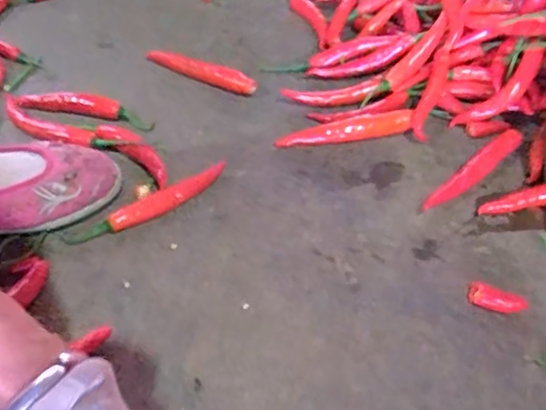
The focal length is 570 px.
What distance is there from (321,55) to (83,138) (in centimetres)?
27.2

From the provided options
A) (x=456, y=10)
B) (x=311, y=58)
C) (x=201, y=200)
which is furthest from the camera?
(x=311, y=58)

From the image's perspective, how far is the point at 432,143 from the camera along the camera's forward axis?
55.4cm

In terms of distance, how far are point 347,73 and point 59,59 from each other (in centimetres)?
34.3

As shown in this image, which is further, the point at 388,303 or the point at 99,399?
the point at 388,303

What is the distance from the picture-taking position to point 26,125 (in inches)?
22.82

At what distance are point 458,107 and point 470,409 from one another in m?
0.314

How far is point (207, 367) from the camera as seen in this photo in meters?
0.409

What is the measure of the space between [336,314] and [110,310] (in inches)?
6.76

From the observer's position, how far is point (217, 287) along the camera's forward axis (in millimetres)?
446

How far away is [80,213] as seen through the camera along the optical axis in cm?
50.2

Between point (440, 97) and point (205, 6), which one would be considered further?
point (205, 6)

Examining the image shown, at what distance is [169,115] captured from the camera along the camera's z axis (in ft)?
1.984

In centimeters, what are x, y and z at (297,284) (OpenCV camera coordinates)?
(1.9, 6.1, 45.0)

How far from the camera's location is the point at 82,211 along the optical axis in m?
0.501

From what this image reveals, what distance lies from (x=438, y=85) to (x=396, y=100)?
0.055 m

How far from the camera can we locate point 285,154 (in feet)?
1.805

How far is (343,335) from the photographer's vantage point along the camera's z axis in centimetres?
41.7

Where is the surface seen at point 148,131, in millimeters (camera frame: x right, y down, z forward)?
(-127, -75, 590)

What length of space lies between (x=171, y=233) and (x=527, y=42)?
0.386 metres

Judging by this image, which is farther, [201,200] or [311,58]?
[311,58]

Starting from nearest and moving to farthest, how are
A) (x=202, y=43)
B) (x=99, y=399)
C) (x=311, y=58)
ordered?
(x=99, y=399), (x=311, y=58), (x=202, y=43)

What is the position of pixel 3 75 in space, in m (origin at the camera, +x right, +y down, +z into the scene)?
(-0.302, -0.146, 0.654)
